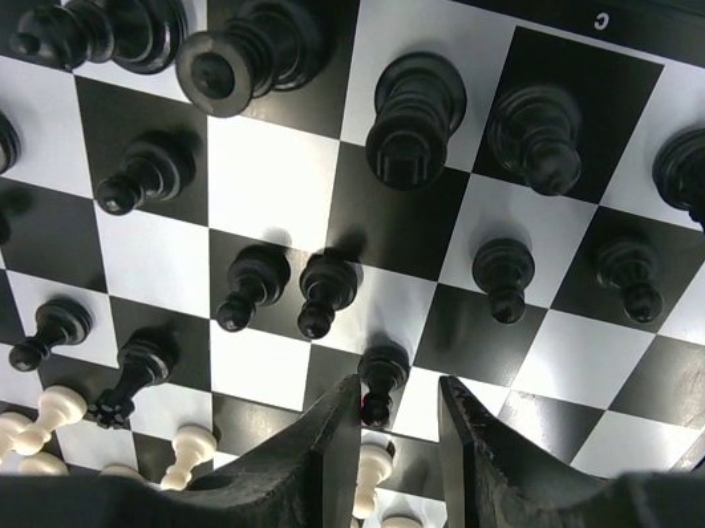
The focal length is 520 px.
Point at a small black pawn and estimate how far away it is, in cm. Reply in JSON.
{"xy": [505, 265], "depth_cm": 12.7}
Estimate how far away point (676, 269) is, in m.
0.132
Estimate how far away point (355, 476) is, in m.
0.138
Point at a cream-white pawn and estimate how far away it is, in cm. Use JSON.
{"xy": [61, 407], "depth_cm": 18.1}
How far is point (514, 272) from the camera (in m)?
0.127
